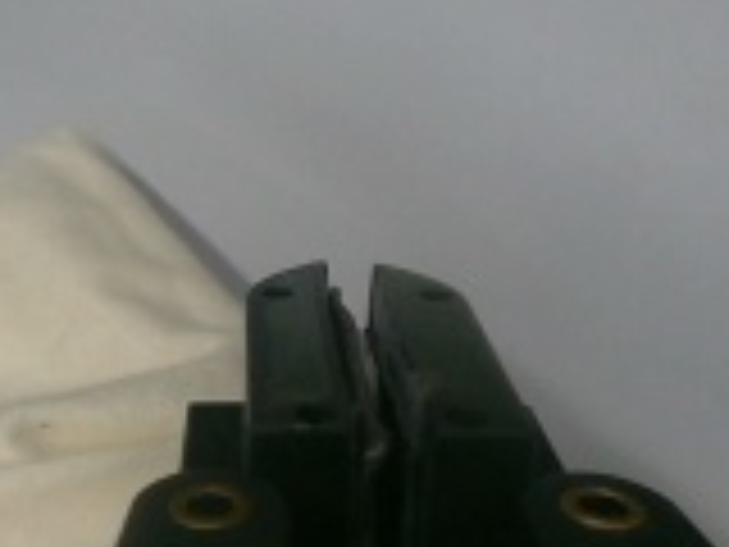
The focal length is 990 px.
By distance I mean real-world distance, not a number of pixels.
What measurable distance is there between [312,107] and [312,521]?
0.379 ft

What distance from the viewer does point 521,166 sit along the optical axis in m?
0.17

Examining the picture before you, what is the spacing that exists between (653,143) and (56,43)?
11.3 cm

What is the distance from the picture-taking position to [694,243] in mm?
167

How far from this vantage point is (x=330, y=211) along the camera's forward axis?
0.17 meters

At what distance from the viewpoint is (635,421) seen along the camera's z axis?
0.492 ft

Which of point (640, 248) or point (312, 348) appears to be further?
point (640, 248)

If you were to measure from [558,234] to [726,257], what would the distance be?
0.03 m

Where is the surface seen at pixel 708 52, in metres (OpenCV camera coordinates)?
(0.061, -0.040, 0.188)

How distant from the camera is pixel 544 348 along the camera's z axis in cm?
15.6

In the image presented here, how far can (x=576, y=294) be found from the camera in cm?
16.1

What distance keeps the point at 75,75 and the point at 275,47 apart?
3.9cm

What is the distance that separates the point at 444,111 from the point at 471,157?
11 millimetres

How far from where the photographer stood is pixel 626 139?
17.7 centimetres

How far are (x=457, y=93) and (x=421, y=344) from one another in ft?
0.33

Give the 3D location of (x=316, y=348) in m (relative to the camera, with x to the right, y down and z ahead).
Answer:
(-0.005, 0.007, 0.089)

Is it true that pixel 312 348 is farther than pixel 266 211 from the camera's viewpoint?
No

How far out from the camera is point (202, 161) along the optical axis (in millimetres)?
175

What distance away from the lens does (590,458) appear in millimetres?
147

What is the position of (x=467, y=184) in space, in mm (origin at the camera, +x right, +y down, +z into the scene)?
(17, -15, 172)

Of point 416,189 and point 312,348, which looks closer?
point 312,348
